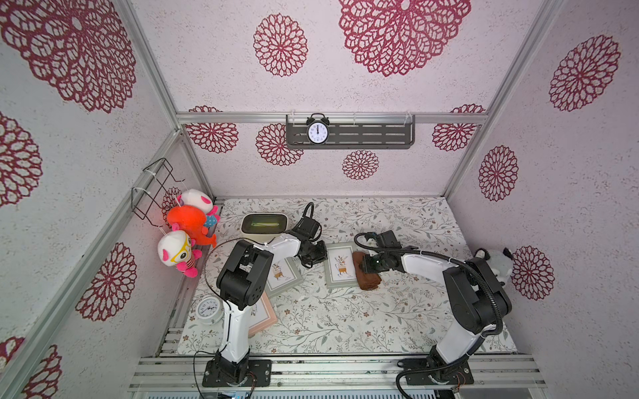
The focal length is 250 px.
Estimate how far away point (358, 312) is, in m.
0.879
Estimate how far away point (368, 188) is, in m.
1.259
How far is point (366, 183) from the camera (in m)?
1.234
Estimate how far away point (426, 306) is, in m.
0.893
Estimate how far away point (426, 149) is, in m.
1.081
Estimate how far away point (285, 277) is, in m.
0.952
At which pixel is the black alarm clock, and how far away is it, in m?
(317, 131), 0.913 m
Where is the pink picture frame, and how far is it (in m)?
(263, 316), 0.862 m
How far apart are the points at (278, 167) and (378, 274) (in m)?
0.647
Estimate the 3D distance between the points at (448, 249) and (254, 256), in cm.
84.1
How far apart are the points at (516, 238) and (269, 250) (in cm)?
84.4
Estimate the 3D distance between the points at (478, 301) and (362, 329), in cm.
44.8
